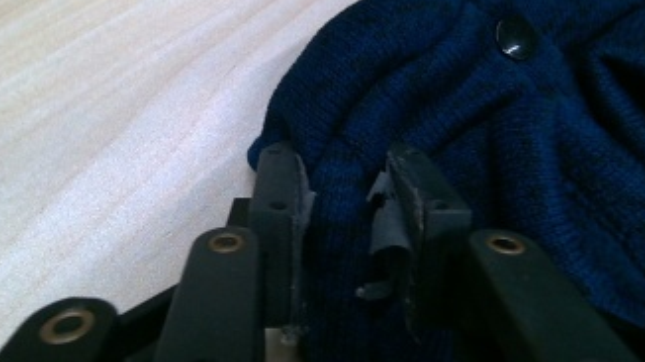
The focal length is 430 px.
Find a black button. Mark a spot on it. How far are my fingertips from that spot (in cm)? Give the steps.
Where the fingertips would meet: at (339, 185), depth ~ 11.4 cm
Black button: at (515, 38), depth ~ 9.9 cm
Ahead = object depth - fingertip depth = 9.9 - 11.4 = -1.5 cm
Right of the fingertips ~ 3.9 cm
Down from the fingertips ~ -3.5 cm
Straight-line distance = sqrt(ahead**2 + right**2 + down**2) = sqrt((-1.5)**2 + 3.9**2 + (-3.5)**2) = 5.5 cm
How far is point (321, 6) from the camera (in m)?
0.14
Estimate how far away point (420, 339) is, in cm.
8.0
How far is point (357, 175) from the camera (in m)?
0.09
